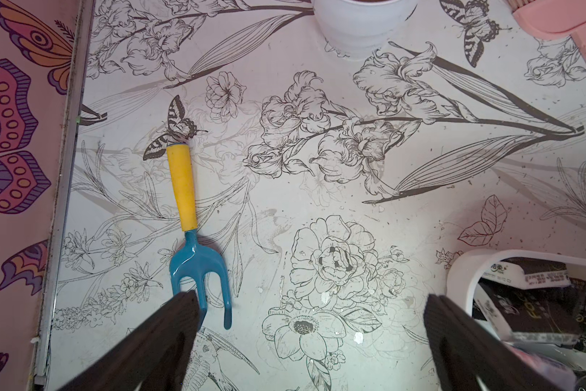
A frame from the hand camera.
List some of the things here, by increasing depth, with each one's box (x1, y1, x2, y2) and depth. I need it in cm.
1. black packet: [482, 257, 570, 290], 22.9 cm
2. black packet: [474, 279, 580, 346], 23.0 cm
3. blue garden fork: [166, 144, 232, 330], 29.9 cm

